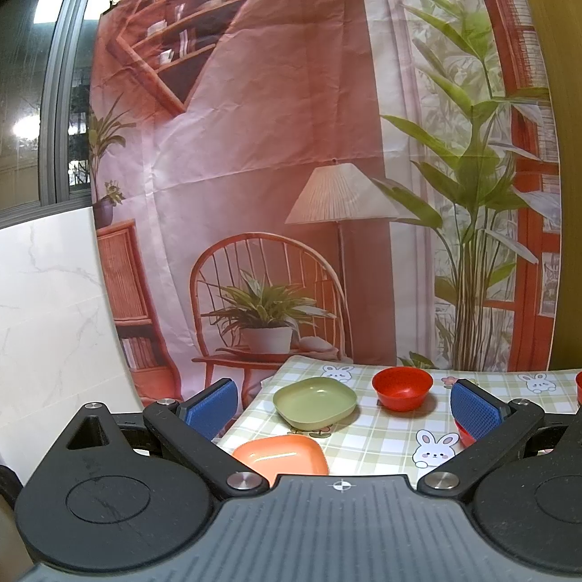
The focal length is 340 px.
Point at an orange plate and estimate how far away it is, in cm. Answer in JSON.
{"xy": [282, 455], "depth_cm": 46.5}
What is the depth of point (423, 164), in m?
0.59
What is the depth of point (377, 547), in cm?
4.2
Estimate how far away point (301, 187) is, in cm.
66.0
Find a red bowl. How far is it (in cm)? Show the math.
Pixel: (403, 387)
Opposite edges: (374, 389), (429, 389)
Apparent size = 429 - 374 = 55 px
Actual size: about 10.3 cm
Depth = focal length * actual size / apparent size = 340 * 10.3 / 55 = 63.7 cm
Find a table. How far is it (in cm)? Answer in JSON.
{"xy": [385, 430], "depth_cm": 54.7}
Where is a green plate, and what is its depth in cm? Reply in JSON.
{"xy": [315, 401], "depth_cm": 63.1}
